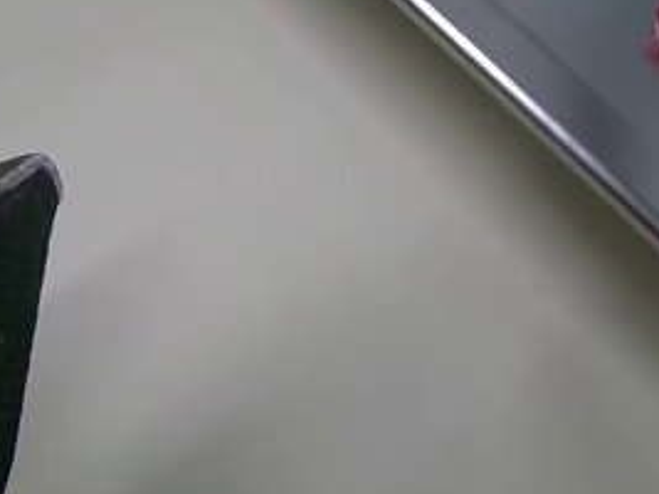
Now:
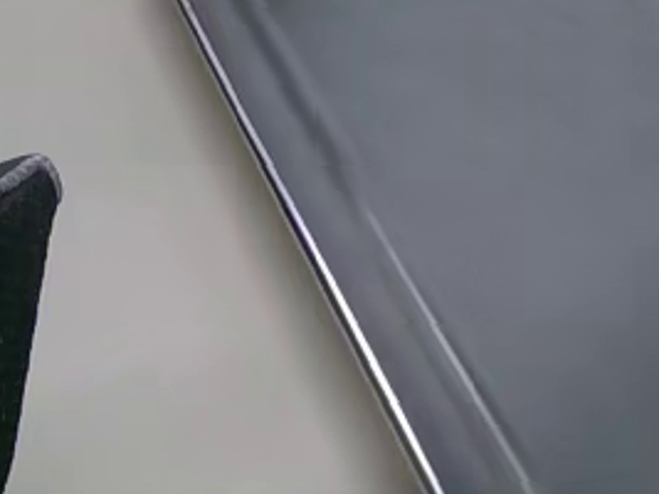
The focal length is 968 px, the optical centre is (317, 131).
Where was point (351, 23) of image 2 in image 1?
out of view
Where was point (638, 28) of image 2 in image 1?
out of view
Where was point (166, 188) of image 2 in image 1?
out of view
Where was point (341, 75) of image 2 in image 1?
out of view
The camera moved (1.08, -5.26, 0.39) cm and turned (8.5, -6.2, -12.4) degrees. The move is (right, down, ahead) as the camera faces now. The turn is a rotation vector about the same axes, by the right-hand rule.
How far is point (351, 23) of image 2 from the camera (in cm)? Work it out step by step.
Match in image 1: out of view, so can't triangulate
Depth: about 25.5 cm
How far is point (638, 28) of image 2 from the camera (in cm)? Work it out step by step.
Match in image 1: out of view, so can't triangulate
Depth: about 26.6 cm
